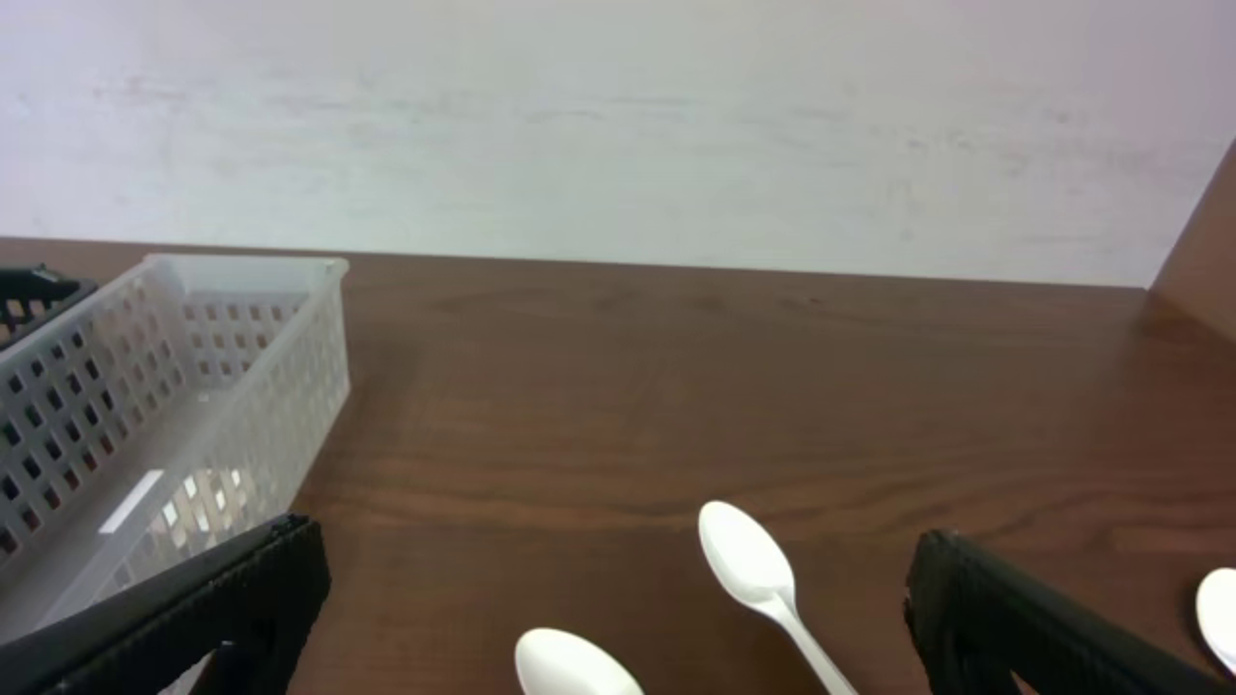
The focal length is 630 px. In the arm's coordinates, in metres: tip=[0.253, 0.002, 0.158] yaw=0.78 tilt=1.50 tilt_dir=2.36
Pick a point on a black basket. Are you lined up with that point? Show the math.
Black basket: at (41, 292)
Where the gripper would land if lowered straight down: below the image
Gap right in the image ≈ -0.326 m
Gap up in the image ≈ 0.252 m
Image right, in the arm's axes = (cos(yaw), sin(yaw)) = (cos(0.78), sin(0.78)) = (0.711, 0.703)
Image up, in the arm's axes = (-sin(yaw), cos(yaw)) = (-0.703, 0.711)
Move = gap right × image right + gap up × image up = -0.326 × (0.711, 0.703) + 0.252 × (-0.703, 0.711) = (-0.409, -0.050) m
Goal = tip + move = (0.253, 0.002) + (-0.409, -0.050) = (-0.156, -0.048) m
Length of the move = √((-0.409)² + (-0.050)²) = 0.412 m
Lined up (within 0.02 m)? 0.412 ≥ 0.02, so no
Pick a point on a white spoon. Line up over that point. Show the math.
White spoon: at (748, 562)
Where the gripper would land if lowered straight down: below the image
Gap right in the image ≈ 0.062 m
Gap up in the image ≈ 0.144 m
Image right, in the arm's axes = (cos(yaw), sin(yaw)) = (cos(0.78), sin(0.78)) = (0.711, 0.703)
Image up, in the arm's axes = (-sin(yaw), cos(yaw)) = (-0.703, 0.711)
Move = gap right × image right + gap up × image up = 0.062 × (0.711, 0.703) + 0.144 × (-0.703, 0.711) = (-0.057, 0.146) m
Goal = tip + move = (0.253, 0.002) + (-0.057, 0.146) = (0.196, 0.148) m
Length of the move = √((-0.057)² + 0.146²) = 0.157 m
Lined up before moving (within 0.02 m)? 0.157 ≥ 0.02, so no
